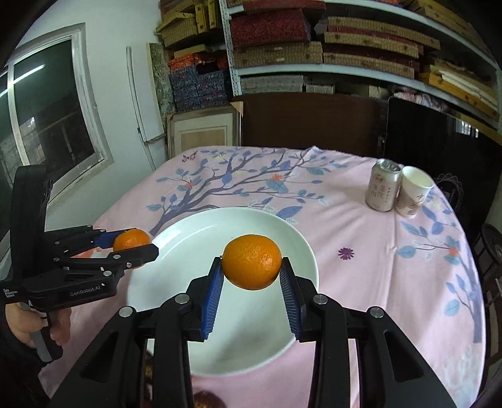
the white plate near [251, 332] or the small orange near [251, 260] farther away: the white plate
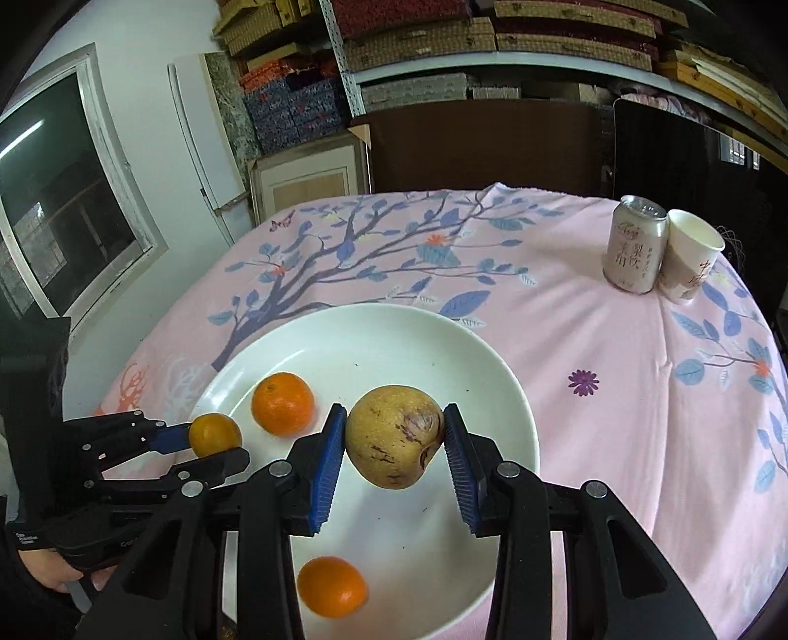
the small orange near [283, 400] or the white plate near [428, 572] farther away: the small orange
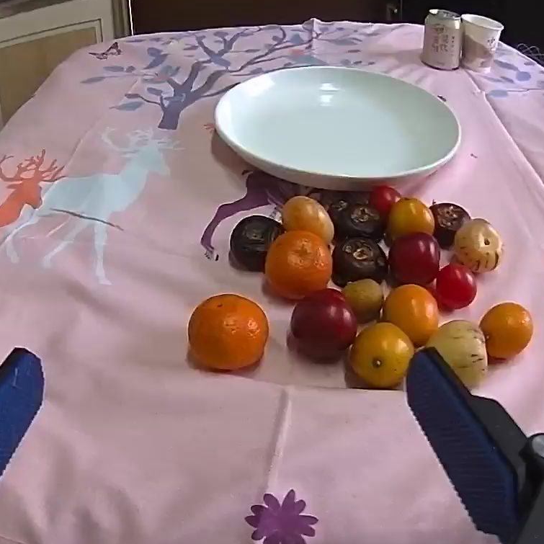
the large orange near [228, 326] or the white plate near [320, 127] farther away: the white plate
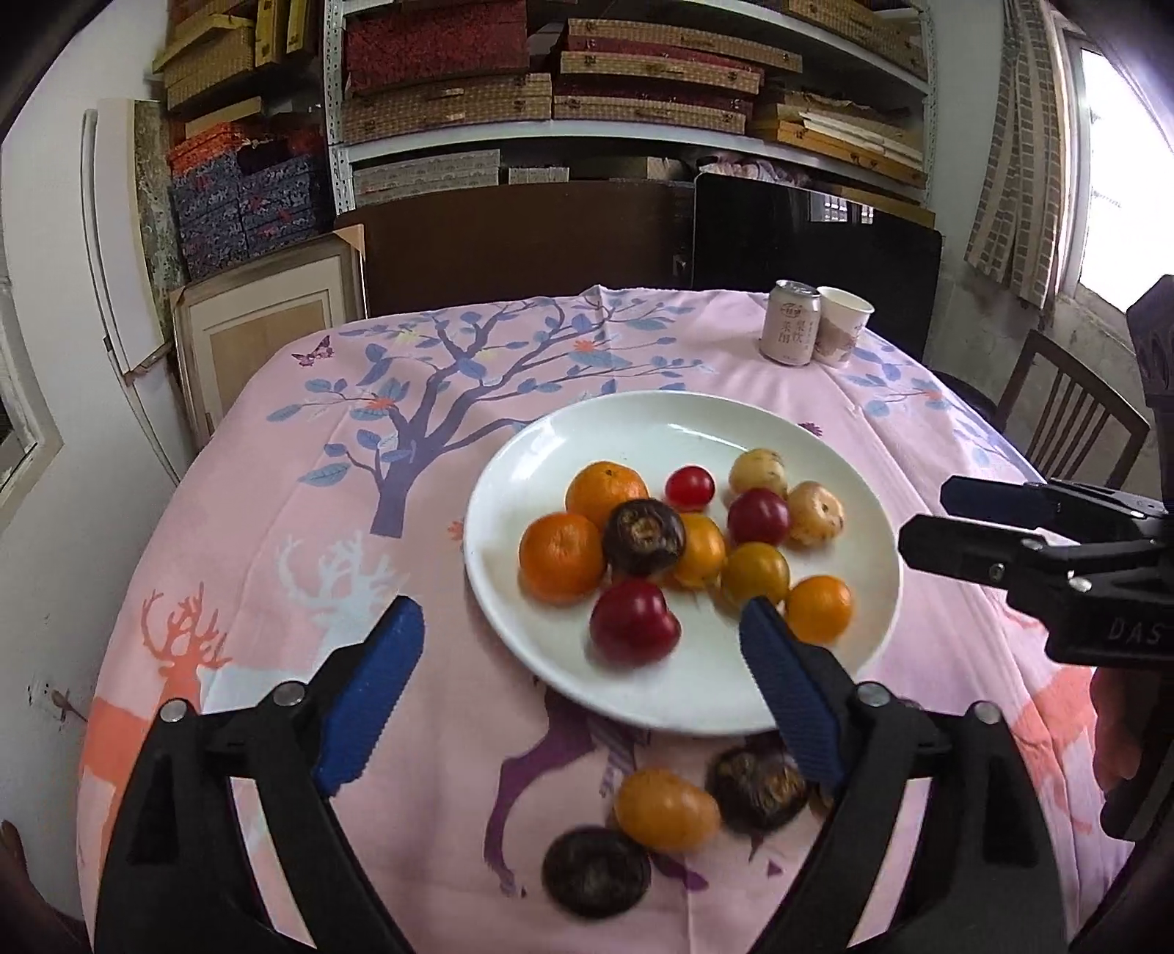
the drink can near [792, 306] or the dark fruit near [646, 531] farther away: the drink can
